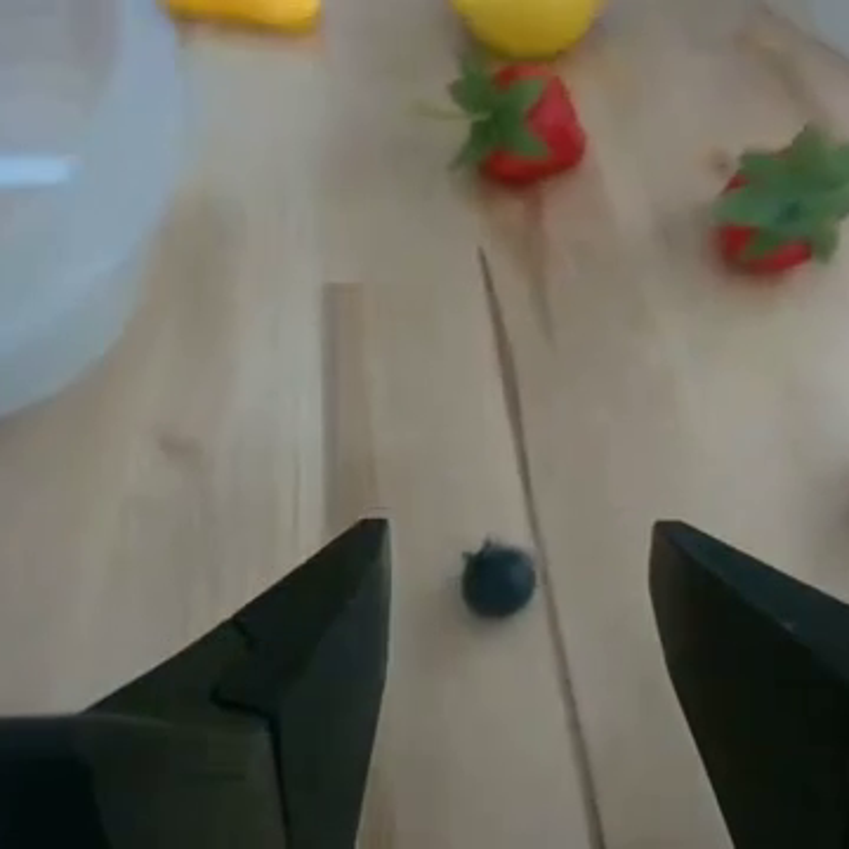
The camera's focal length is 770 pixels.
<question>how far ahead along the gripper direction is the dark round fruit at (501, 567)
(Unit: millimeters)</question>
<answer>35</answer>
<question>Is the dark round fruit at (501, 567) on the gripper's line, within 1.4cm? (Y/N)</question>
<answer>N</answer>
